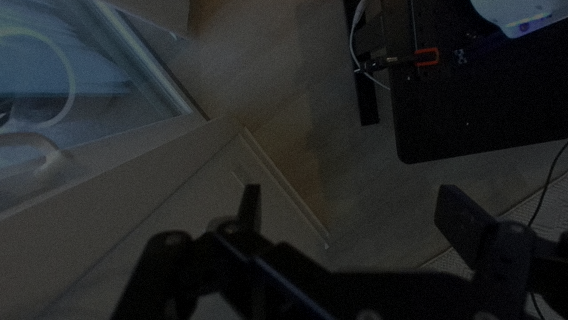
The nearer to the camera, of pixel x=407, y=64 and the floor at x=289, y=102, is pixel x=407, y=64.
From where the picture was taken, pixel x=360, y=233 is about 145 centimetres away.
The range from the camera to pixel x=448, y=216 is 15 centimetres.
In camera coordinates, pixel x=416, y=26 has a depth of 57 centimetres.
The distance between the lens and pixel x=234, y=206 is 76 centimetres.
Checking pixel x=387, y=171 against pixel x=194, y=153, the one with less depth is pixel x=194, y=153.
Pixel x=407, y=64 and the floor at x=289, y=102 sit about 77 centimetres from each other.
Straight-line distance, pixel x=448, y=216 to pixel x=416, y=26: 52 centimetres.
